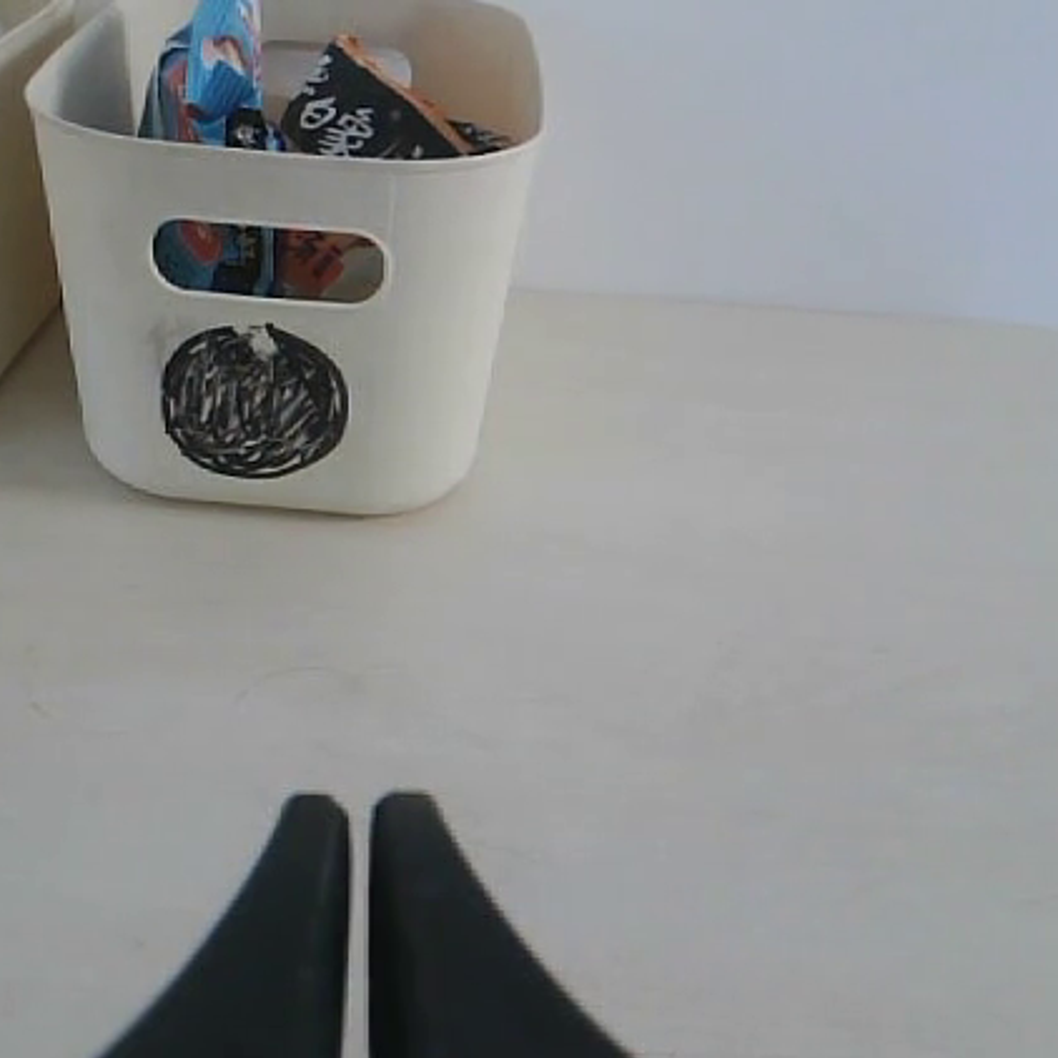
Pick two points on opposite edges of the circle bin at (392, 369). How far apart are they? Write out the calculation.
Physical span ≈ 15.5 cm
Edges: (61, 256), (512, 256)
Apparent span = 512 - 61 = 451 px
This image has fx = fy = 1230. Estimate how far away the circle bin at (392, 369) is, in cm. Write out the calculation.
Distance = focal length * physical span / apparent span = 1230 * 15.5 / 451 = 42.3 cm
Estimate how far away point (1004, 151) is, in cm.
59.9
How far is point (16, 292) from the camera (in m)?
0.536
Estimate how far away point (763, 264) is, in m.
0.642
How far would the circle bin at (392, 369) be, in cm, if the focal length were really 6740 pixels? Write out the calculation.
Distance = focal length * physical span / apparent span = 6740 * 15.5 / 451 = 231.6 cm
